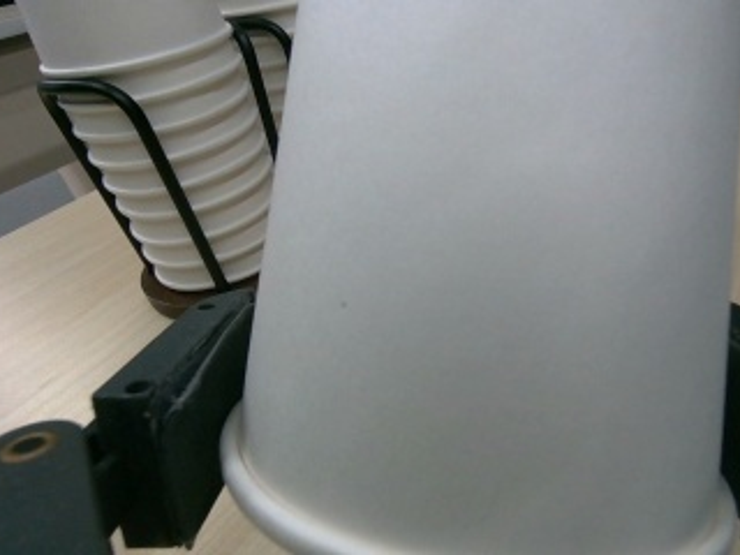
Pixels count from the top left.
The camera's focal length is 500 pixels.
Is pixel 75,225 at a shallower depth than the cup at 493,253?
no

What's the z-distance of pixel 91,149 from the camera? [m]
It's about 0.254 m away.

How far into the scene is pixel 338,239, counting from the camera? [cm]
The camera is 6.1 cm from pixel 338,239.

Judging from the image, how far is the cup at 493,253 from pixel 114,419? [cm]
I'd say 5.3 cm.

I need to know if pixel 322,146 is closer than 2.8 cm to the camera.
no

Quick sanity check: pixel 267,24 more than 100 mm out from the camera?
yes

